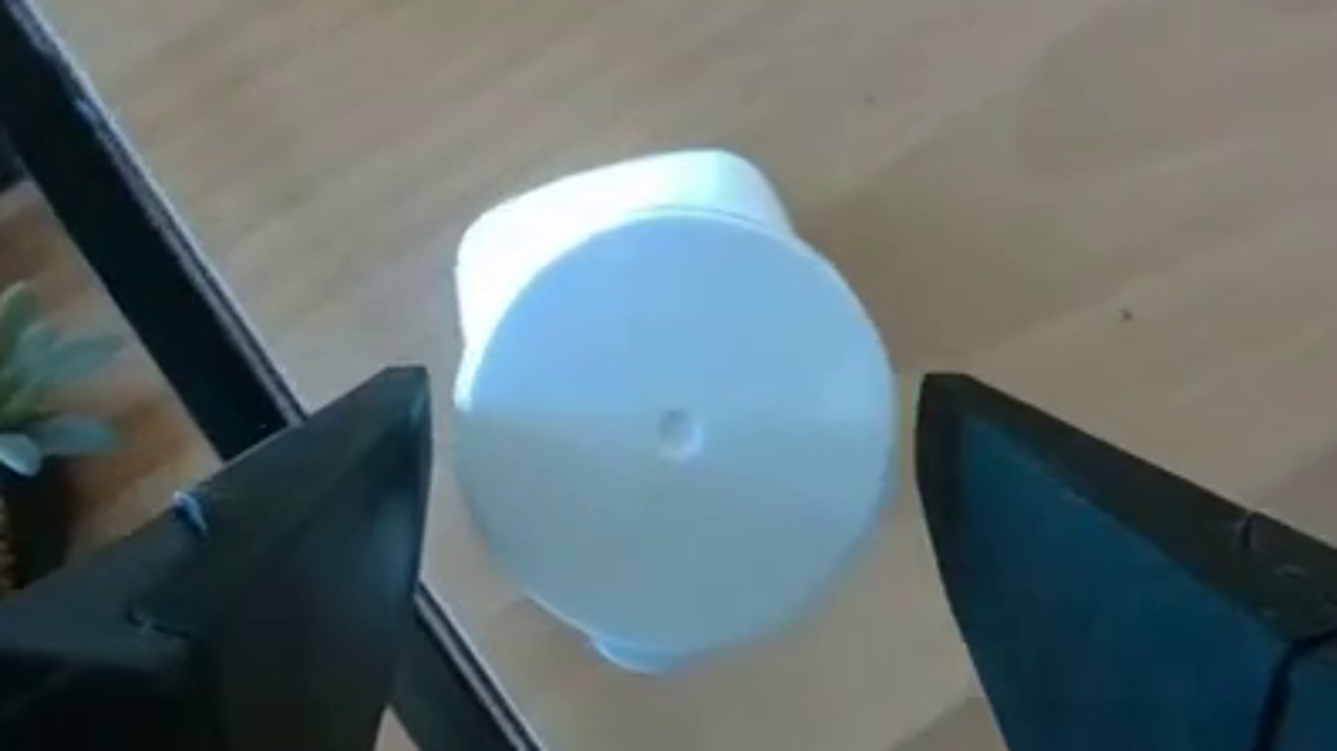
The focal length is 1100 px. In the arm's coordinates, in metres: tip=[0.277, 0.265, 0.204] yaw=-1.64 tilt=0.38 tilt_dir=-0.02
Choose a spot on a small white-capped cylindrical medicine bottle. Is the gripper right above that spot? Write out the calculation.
Small white-capped cylindrical medicine bottle: at (671, 402)
Spot straight below the gripper: (698, 425)
Error right in the picture ≈ -0.003 m
Error up in the picture ≈ 0.004 m
Picture right, in the arm's axes = (cos(yaw), sin(yaw)) = (cos(-1.64), sin(-1.64)) = (-0.069, -0.998)
Picture up, in the arm's axes = (-sin(yaw), cos(yaw)) = (0.998, -0.069)
Move = error right * picture right + error up * picture up = -0.003 * (-0.069, -0.998) + 0.004 * (0.998, -0.069) = (0.004, 0.003) m
Target = tip + move = (0.277, 0.265) + (0.004, 0.003) = (0.281, 0.268) m
Length of the move = sqrt(0.004^2 + 0.003^2) = 0.005 m
Lined up (within 0.02 m)? 0.005 < 0.02, so yes
